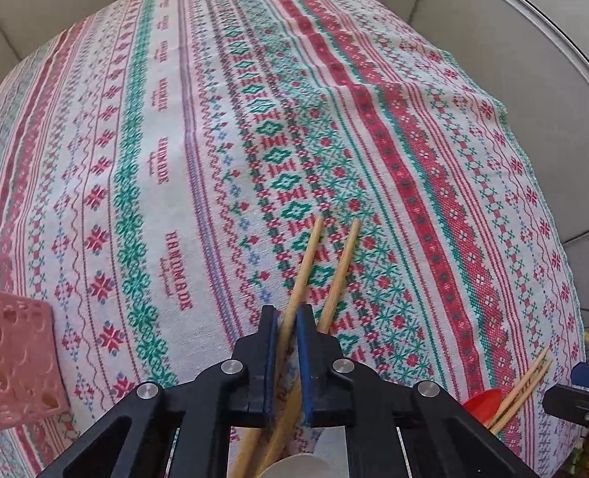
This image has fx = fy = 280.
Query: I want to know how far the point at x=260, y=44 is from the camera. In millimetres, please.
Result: 196 millimetres
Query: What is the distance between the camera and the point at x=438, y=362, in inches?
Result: 5.0 inches
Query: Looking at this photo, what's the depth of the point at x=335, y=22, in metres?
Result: 0.213 metres
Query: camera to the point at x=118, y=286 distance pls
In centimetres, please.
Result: 12.5 centimetres
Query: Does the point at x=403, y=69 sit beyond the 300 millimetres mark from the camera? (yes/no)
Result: No
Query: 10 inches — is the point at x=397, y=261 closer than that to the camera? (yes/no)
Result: Yes
